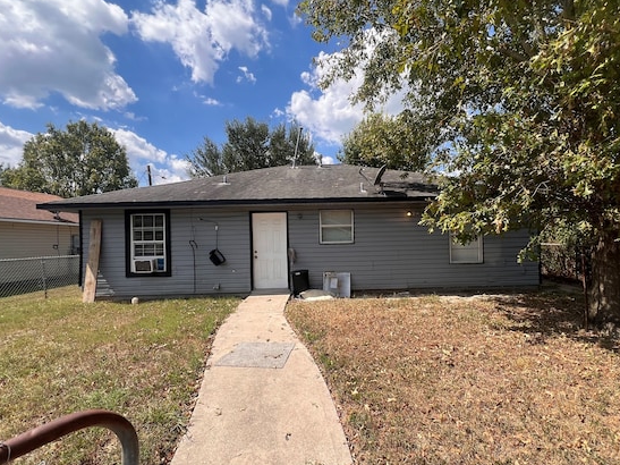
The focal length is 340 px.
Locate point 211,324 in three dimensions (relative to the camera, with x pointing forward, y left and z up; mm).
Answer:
(6212, 1734, -1647)

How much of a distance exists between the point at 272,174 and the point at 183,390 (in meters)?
9.06

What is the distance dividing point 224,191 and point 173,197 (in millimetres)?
1338

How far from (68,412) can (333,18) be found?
27.8 feet

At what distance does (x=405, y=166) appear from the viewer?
1045 centimetres

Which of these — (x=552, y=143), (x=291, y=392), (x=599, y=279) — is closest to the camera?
(x=291, y=392)

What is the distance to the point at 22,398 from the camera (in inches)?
144

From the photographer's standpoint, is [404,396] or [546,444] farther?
[404,396]

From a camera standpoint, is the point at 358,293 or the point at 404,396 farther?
the point at 358,293

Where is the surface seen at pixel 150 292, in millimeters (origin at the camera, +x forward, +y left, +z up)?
(9346, 4187, -1578)

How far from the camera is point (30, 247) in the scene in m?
14.8

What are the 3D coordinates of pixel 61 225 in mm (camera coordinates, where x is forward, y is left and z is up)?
(16239, 11098, 317)

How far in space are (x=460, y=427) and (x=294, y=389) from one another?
1.69 meters

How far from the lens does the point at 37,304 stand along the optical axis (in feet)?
28.6

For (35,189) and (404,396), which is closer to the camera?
(404,396)

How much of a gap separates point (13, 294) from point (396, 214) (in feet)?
38.8

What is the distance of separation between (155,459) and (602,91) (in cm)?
578

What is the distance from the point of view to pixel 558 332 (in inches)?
207

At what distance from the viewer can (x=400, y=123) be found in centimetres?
834

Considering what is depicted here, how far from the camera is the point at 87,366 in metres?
4.44

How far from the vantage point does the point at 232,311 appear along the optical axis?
23.9 ft

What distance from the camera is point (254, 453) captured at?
2.68 m

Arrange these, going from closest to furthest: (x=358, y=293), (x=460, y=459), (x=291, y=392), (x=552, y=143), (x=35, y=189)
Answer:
(x=460, y=459) → (x=291, y=392) → (x=552, y=143) → (x=358, y=293) → (x=35, y=189)
